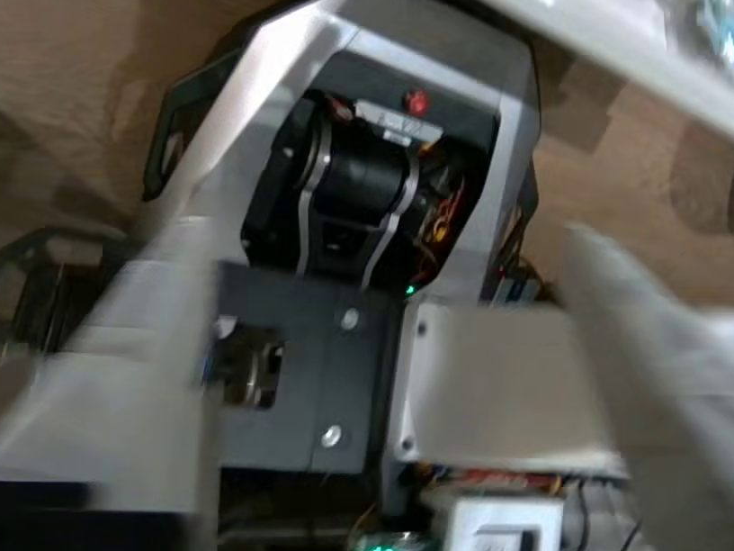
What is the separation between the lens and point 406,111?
0.779 meters

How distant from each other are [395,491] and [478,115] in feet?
1.773

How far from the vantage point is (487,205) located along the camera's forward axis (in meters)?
0.900

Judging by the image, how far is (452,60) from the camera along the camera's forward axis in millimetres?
760

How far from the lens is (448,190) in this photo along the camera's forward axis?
0.889 m

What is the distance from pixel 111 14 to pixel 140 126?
0.169 m

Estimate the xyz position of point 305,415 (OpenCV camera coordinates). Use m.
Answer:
(-0.046, 0.104, 0.433)

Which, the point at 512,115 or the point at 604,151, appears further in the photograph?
the point at 604,151

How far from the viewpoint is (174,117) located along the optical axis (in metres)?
0.759

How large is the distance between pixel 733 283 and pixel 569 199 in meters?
0.683

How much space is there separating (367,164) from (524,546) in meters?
0.533

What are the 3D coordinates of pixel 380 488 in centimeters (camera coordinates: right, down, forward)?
(1.0, 17.0, 46.8)

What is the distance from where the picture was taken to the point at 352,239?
2.889 ft

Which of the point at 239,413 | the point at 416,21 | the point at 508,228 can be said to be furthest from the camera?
the point at 508,228

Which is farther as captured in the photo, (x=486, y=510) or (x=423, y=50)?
(x=423, y=50)

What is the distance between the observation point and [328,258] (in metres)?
0.873

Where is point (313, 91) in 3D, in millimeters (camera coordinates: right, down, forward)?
(-70, -239, 758)

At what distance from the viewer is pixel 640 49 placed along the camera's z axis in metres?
0.420

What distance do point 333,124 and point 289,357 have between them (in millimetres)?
455

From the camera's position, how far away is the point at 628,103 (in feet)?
3.908

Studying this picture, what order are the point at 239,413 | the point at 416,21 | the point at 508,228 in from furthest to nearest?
the point at 508,228
the point at 416,21
the point at 239,413

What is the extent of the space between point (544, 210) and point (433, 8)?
0.662m
